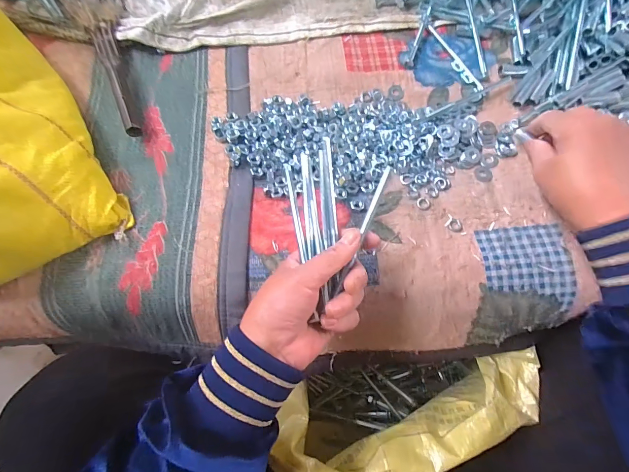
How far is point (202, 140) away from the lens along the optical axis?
38.5 centimetres

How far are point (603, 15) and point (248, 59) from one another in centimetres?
42.4

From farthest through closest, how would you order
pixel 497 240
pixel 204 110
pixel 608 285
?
pixel 204 110 → pixel 497 240 → pixel 608 285

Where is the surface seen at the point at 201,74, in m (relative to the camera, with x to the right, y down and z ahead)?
(-0.140, -0.198, 0.417)

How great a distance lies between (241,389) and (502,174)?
0.34 meters

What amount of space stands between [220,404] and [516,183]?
0.36 meters

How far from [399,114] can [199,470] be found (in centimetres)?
38.2

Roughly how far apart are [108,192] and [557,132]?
429 mm

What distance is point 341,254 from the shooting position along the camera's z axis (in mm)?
264

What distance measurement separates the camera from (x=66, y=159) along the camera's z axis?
0.32 m

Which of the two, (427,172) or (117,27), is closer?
(427,172)

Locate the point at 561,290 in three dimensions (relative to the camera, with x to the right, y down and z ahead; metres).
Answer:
(0.237, 0.052, 0.326)

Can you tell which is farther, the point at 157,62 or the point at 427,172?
the point at 157,62

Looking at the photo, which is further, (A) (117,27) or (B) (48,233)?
(A) (117,27)

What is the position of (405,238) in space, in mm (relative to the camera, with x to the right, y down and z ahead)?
(92, 3, 344)

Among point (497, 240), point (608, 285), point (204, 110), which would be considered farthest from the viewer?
point (204, 110)

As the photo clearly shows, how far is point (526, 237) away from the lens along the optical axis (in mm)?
341

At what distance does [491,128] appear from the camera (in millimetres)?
391

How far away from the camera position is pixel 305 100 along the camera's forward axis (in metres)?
0.41

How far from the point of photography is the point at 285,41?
1.448 feet

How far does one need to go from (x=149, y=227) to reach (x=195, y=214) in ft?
0.15

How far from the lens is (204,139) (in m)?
0.39

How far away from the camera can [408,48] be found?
0.43 meters
